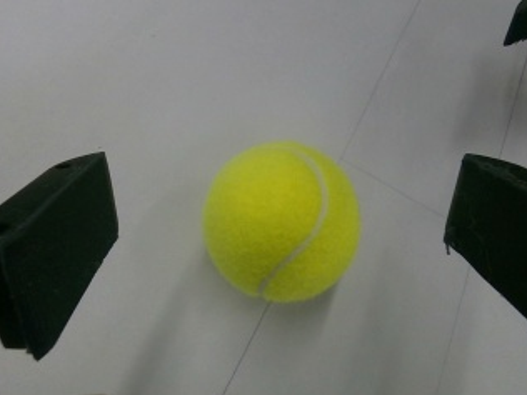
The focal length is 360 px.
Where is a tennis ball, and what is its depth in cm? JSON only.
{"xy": [281, 205], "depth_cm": 12.7}
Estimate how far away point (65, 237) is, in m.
0.073
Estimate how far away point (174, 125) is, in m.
0.205
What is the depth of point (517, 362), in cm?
18.8
